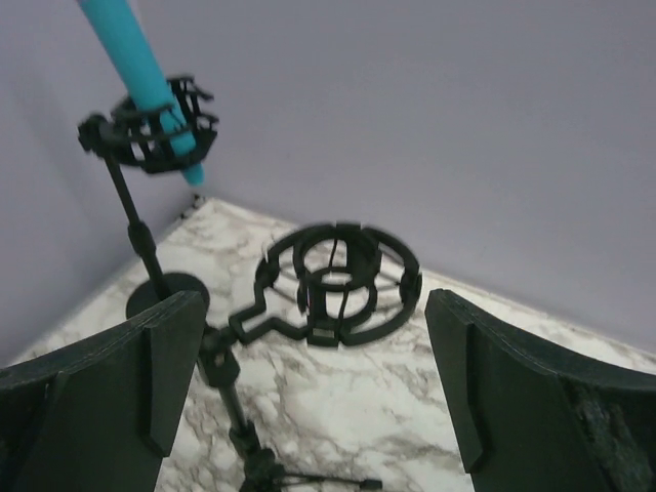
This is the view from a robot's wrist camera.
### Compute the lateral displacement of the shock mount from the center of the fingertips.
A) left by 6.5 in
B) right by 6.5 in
A

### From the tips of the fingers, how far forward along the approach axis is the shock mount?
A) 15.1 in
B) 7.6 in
B

